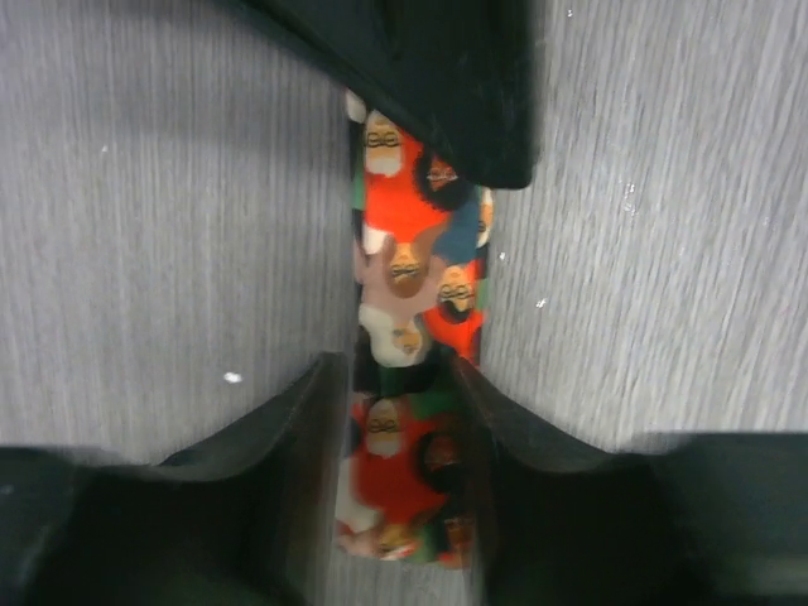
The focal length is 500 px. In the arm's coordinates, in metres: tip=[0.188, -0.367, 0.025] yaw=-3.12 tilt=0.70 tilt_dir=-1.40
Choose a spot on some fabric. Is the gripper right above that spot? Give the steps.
Fabric: at (422, 220)
Going straight down, the gripper lands at: (394, 366)
Offset right in the image ~ 0.009 m
Offset up in the image ~ 0.044 m
Image right, in the arm's axes = (cos(yaw), sin(yaw)) = (cos(-3.12), sin(-3.12)) = (-1.000, -0.022)
Image up, in the arm's axes = (-sin(yaw), cos(yaw)) = (0.022, -1.000)
Move = offset right * image right + offset up * image up = 0.009 * (-1.000, -0.022) + 0.044 * (0.022, -1.000) = (-0.008, -0.044) m
Goal = tip + move = (0.188, -0.367) + (-0.008, -0.044) = (0.180, -0.411) m
Length of the move = sqrt((-0.008)**2 + (-0.044)**2) = 0.045 m
Lined up (within 0.02 m)? 0.045 >= 0.02, so no
